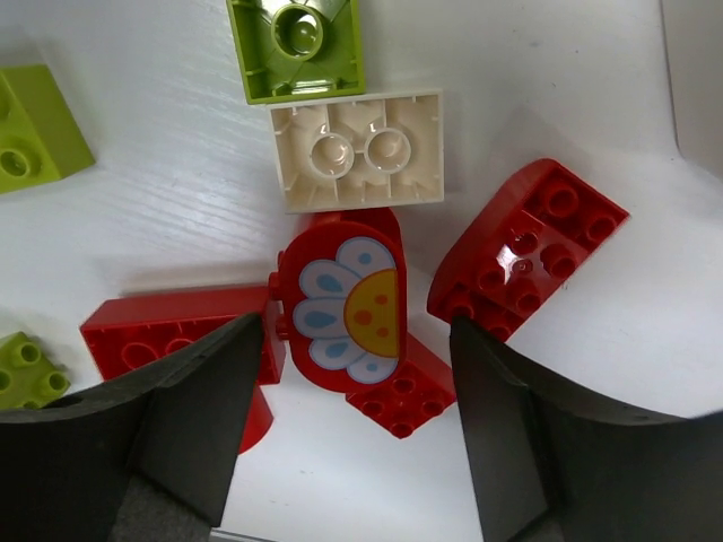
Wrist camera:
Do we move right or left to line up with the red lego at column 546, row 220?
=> right
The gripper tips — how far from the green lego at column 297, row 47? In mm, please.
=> 85 millimetres
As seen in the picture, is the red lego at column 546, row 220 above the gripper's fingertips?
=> yes
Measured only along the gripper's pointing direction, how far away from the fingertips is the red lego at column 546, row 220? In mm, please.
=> 18 millimetres
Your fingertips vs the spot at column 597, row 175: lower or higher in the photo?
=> lower
